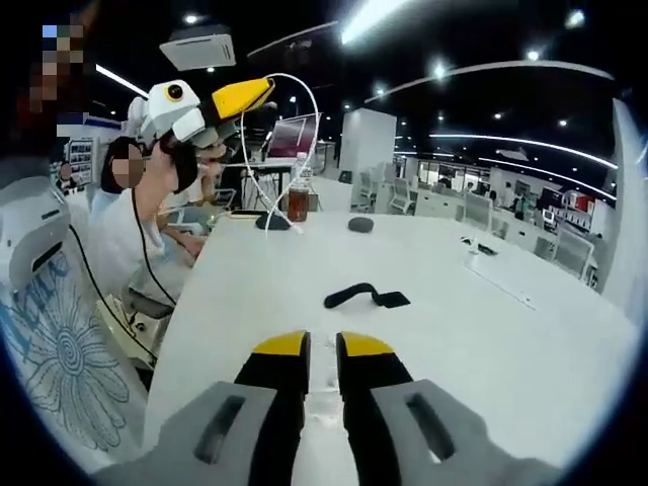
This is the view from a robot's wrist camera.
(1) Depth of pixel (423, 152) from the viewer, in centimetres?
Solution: around 499.8 cm
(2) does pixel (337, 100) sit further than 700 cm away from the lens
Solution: no
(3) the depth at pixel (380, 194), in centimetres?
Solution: around 395.8 cm
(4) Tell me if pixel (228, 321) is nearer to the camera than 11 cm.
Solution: no
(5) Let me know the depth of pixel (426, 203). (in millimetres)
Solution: around 2966 mm
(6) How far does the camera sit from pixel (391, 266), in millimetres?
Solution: around 401 mm
